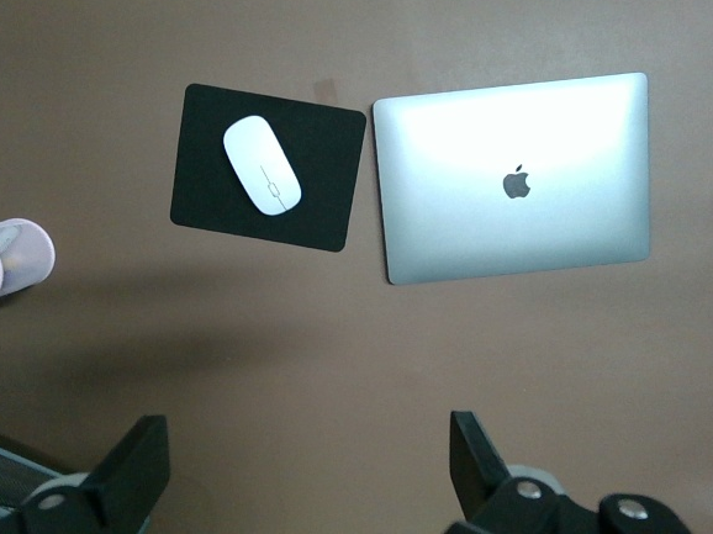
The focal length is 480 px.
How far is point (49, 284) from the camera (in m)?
0.573
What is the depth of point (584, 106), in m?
0.528
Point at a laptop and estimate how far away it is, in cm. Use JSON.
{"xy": [512, 179], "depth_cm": 54.0}
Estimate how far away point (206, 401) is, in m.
0.591
